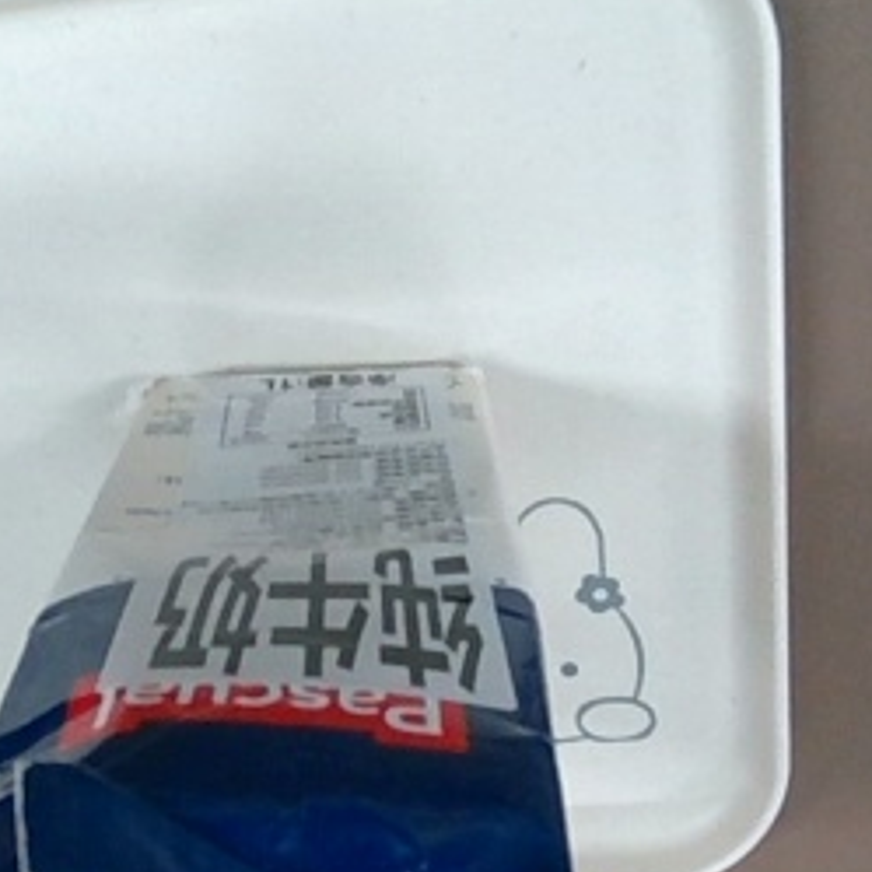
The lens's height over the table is 11.5 inches.
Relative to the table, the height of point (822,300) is 0.0 inches.
